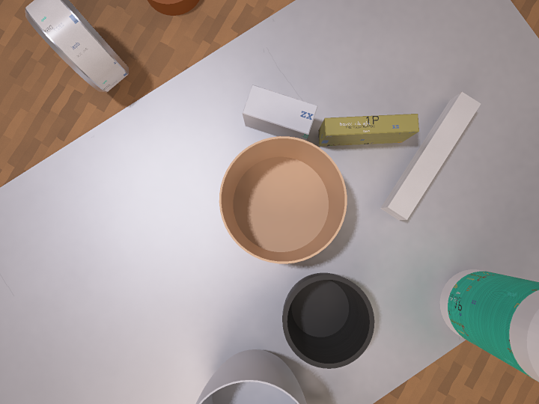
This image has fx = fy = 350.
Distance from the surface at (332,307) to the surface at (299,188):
11.7 cm
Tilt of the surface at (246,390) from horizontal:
0 deg
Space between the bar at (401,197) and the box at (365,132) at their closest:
1.7 cm
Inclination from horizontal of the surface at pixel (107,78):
88 deg
